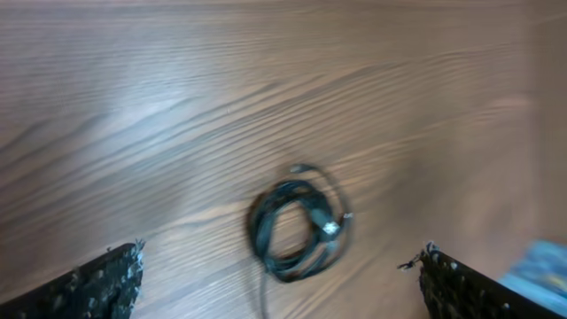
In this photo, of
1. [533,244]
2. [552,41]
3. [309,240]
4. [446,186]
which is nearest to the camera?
[309,240]

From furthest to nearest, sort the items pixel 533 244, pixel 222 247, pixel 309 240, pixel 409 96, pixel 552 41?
pixel 533 244 > pixel 552 41 > pixel 409 96 > pixel 309 240 > pixel 222 247

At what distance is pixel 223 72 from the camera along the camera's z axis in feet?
1.035

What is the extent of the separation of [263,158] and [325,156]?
0.095m

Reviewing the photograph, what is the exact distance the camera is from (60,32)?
0.790 ft

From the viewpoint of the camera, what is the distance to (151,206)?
284 mm

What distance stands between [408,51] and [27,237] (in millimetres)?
541

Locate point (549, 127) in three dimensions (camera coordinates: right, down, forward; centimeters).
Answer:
(68.5, -8.5, 73.6)

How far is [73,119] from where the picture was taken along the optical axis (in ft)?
0.813

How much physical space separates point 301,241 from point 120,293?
1.025 ft

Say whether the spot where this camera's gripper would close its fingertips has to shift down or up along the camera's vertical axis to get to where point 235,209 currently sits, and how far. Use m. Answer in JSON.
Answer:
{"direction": "down", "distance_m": 0.023}

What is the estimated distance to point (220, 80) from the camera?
314 millimetres

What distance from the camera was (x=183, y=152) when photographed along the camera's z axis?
29.7 centimetres

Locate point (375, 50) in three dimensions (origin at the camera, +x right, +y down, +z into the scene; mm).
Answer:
(137, -165, 435)

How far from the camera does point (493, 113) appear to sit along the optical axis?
63.9 cm

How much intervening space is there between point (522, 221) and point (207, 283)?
82.7 cm

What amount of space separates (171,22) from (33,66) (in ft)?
0.401

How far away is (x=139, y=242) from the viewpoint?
0.279m

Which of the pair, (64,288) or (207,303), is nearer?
(64,288)

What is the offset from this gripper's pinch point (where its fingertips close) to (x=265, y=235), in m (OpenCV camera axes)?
(-0.022, 0.056, 0.247)

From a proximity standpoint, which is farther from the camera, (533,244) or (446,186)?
(533,244)

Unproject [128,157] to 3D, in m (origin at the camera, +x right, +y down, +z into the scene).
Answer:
(-0.148, -0.002, 0.271)

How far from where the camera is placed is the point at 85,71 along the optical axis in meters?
0.251

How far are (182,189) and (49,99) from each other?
0.136 m

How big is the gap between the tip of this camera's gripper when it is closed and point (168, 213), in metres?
0.230

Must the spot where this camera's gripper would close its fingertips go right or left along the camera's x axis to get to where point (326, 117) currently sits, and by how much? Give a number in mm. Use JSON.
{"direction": "right", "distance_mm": 58}
